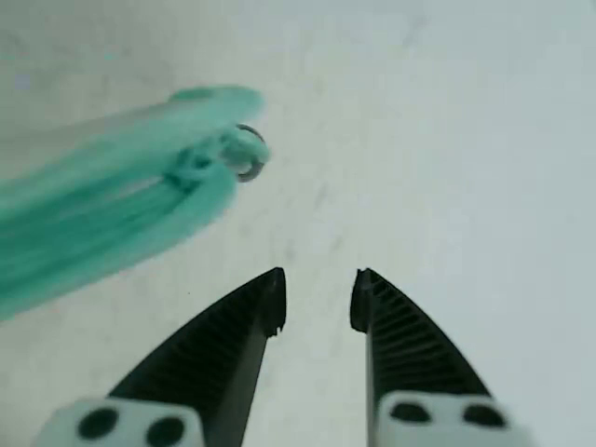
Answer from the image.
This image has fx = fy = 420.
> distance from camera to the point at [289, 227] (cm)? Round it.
27 centimetres
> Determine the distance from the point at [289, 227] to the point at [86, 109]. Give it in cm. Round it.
13 centimetres
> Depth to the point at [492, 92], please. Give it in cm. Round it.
30 centimetres
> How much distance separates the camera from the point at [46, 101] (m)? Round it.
0.22 metres
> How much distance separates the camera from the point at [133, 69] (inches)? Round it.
9 inches
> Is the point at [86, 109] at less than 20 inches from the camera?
yep
